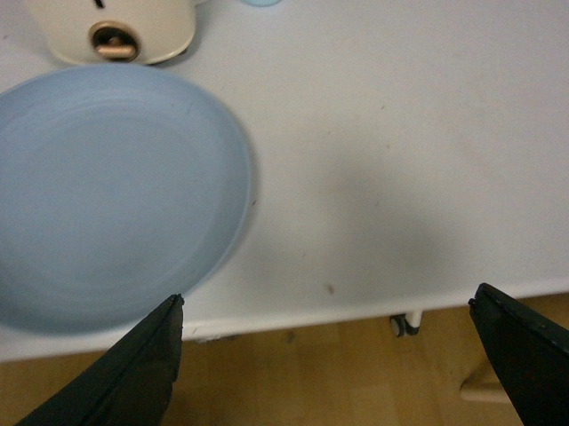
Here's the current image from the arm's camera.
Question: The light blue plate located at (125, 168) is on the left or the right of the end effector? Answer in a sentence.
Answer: The light blue plate located at (125, 168) is positioned to the gripper's left.

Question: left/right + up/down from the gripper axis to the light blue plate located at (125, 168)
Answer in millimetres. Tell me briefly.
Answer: Shift 137 millimeters left and 39 millimeters down.

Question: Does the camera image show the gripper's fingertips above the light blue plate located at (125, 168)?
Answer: No.

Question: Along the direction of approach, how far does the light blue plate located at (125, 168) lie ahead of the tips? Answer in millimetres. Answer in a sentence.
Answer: The forward distance from the fingertips along the gripper's axis to the light blue plate located at (125, 168) is 191 millimeters.

